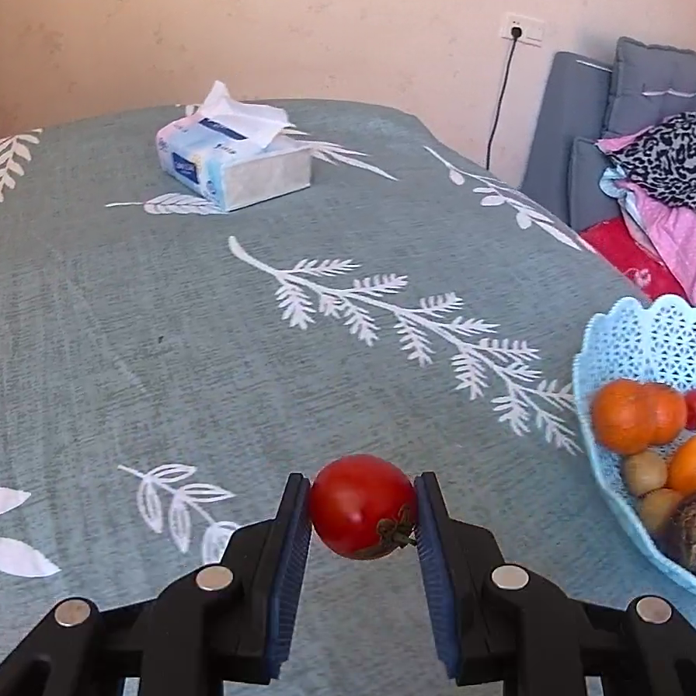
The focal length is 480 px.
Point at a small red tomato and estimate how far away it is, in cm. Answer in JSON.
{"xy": [364, 506], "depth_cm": 10.8}
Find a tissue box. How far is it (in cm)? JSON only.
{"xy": [204, 155], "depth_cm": 34.9}
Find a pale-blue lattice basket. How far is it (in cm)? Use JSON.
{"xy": [679, 345], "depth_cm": 27.2}
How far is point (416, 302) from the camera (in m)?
0.317
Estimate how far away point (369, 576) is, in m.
0.181
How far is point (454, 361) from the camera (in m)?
0.280
